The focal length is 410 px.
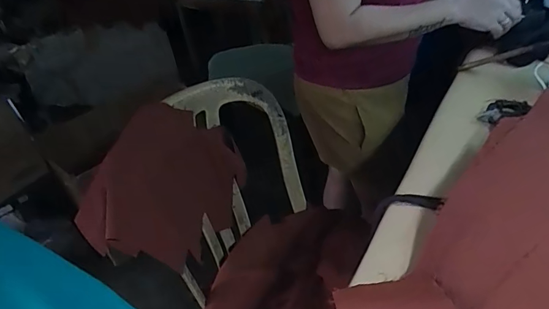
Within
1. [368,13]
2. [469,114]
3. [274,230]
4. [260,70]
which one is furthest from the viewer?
[260,70]

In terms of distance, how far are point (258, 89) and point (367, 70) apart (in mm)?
233

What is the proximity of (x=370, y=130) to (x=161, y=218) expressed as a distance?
471 millimetres

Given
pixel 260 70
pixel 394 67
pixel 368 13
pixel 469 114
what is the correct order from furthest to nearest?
pixel 260 70 > pixel 394 67 > pixel 368 13 > pixel 469 114

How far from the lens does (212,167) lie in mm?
811

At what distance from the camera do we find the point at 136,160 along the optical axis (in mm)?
727

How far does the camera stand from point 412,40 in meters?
0.785

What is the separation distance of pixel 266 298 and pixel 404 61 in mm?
555

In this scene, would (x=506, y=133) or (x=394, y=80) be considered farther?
(x=394, y=80)

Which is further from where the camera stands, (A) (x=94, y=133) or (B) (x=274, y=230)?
(A) (x=94, y=133)

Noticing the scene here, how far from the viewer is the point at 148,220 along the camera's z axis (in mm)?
795

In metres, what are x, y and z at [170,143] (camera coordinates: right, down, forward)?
(-0.184, -0.019, 0.724)

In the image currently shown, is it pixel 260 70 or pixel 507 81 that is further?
pixel 260 70

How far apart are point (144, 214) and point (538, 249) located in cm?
64.7

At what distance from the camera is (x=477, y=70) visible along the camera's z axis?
777 millimetres

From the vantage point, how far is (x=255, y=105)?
0.876 metres

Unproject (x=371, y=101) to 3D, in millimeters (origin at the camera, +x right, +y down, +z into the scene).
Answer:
(209, -115, 885)

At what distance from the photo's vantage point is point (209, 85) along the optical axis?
0.838 meters

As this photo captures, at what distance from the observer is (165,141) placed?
71.9 cm

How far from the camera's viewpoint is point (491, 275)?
35.7 centimetres

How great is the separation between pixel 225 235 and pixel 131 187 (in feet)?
0.823

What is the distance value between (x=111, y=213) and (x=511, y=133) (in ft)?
2.212

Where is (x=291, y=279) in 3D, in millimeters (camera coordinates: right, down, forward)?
(33, 248, 813)
